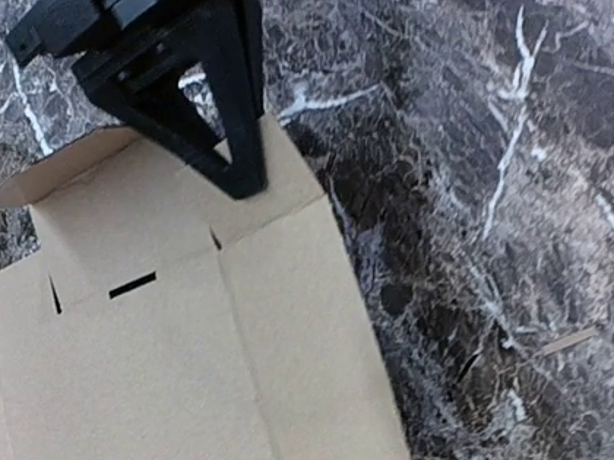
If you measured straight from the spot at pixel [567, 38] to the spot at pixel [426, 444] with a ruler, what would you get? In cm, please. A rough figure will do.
26 cm

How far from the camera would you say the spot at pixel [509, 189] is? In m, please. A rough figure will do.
0.25 m

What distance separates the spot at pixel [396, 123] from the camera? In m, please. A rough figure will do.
0.27 m

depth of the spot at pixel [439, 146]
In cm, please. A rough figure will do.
27 cm

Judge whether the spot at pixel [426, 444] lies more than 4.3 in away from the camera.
yep

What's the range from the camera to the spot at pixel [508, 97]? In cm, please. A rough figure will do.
27 cm

